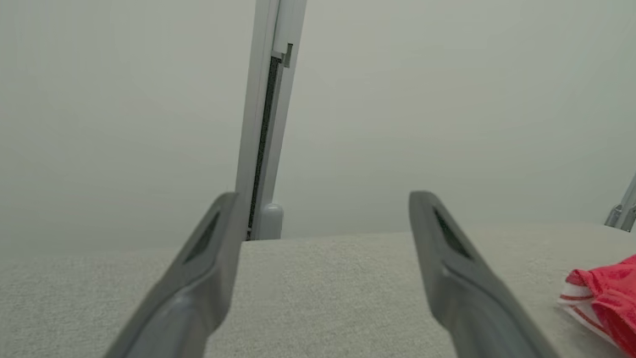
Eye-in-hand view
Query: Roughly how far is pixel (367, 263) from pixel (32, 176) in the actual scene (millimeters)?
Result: Approximately 458 mm.
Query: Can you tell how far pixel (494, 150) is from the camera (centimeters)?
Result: Depth: 81.8 cm.
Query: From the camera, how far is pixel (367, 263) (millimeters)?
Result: It's 361 mm away.
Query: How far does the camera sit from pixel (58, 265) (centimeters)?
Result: Approximately 29.9 cm.
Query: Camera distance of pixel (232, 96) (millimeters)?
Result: Roughly 593 mm.
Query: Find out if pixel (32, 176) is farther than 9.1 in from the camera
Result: Yes.
